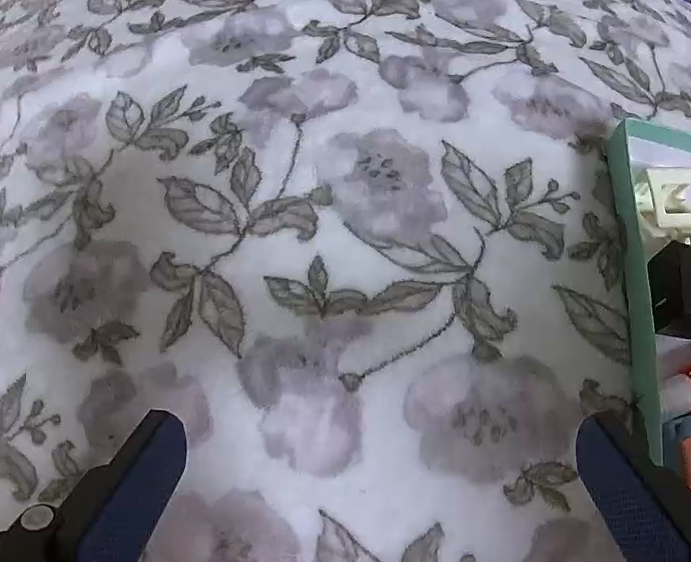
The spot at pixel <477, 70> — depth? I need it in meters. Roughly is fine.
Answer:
0.28m
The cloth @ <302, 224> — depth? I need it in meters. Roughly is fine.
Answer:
0.24m
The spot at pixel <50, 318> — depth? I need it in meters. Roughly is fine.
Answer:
0.22m
